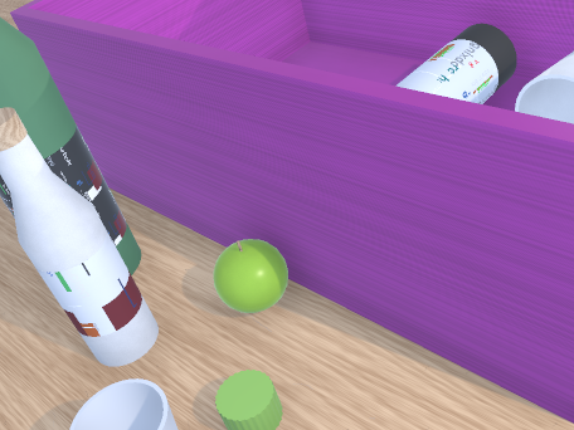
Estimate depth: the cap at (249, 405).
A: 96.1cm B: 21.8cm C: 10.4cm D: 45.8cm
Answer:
D
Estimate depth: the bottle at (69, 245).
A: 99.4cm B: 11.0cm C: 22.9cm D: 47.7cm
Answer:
D
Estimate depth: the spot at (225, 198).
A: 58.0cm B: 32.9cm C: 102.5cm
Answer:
A
